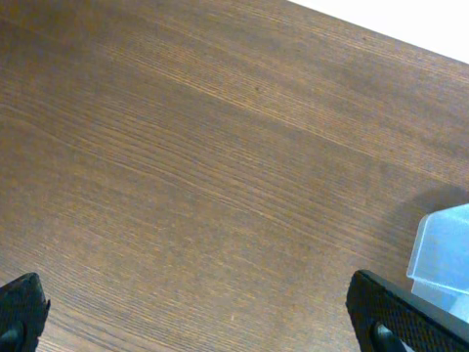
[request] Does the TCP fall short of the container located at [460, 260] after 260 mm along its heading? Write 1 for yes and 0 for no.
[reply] 0
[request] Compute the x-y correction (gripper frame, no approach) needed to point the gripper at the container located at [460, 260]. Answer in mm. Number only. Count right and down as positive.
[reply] (253, 136)
